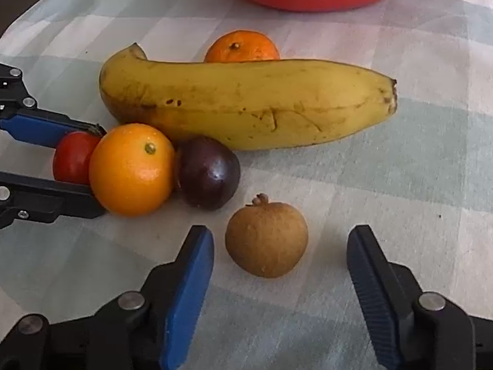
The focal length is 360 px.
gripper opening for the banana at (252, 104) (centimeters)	3
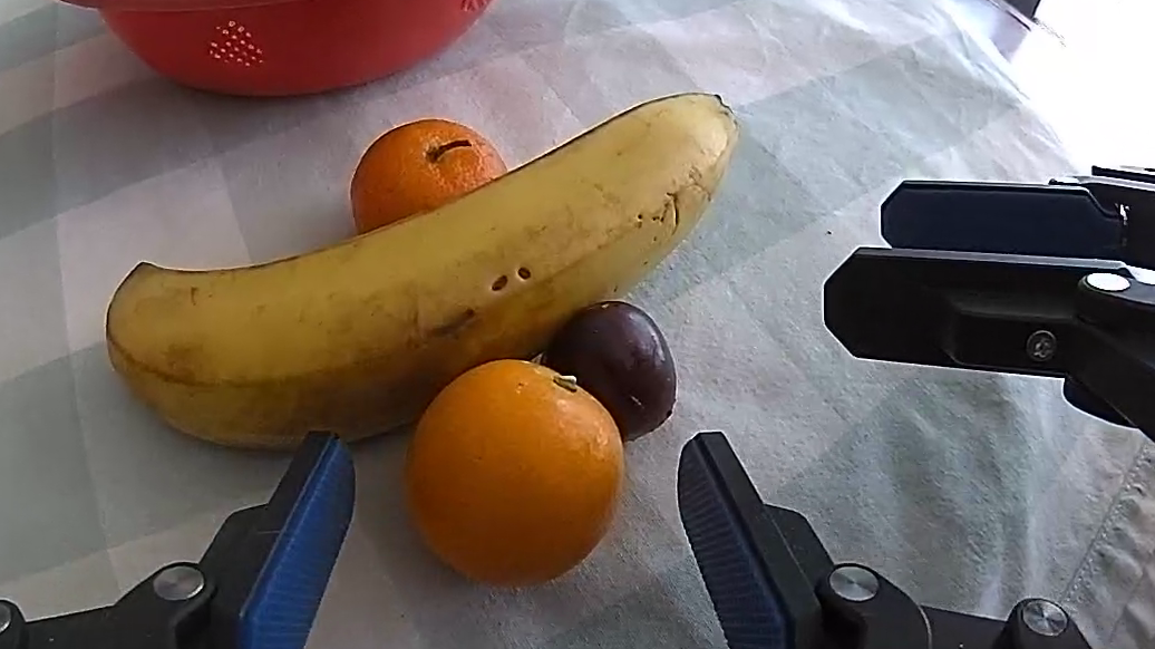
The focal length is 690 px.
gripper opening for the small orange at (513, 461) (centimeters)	4
